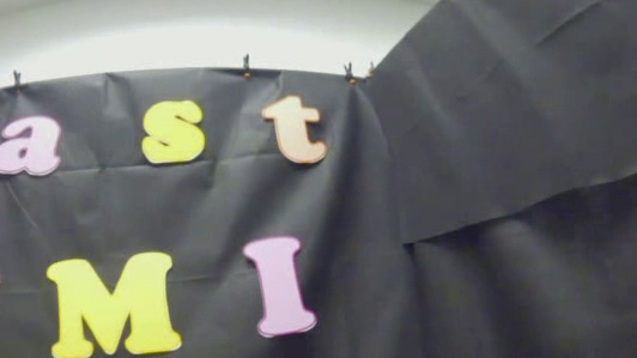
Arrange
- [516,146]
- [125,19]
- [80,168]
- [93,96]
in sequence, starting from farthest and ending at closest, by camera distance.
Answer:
1. [125,19]
2. [93,96]
3. [80,168]
4. [516,146]

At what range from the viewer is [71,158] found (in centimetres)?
104.3

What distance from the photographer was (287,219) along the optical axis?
1146 mm

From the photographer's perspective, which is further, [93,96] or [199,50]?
[199,50]

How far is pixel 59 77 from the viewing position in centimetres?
133.7

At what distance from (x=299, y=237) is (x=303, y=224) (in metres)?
0.048

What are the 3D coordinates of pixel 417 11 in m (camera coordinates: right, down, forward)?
(0.698, -1.291, 2.274)

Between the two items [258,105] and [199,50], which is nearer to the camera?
[258,105]

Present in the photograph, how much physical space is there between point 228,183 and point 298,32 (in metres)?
1.188

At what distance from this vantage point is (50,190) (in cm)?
96.0

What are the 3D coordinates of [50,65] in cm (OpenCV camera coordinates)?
(-113.3, -69.3, 139.9)

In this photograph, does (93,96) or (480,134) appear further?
(93,96)

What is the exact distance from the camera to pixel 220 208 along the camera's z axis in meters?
1.109

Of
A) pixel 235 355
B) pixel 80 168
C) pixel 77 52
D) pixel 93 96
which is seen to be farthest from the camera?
pixel 77 52

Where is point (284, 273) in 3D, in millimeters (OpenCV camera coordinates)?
(-94, 301, 1053)

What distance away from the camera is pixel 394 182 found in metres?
1.269

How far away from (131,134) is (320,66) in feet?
2.826

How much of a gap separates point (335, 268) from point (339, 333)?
8.58 inches

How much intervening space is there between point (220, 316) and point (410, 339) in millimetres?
574

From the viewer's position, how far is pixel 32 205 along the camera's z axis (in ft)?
3.009

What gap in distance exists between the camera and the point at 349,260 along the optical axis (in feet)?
3.740

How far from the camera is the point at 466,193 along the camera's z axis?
94.9 centimetres

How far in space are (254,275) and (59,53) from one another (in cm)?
149.7
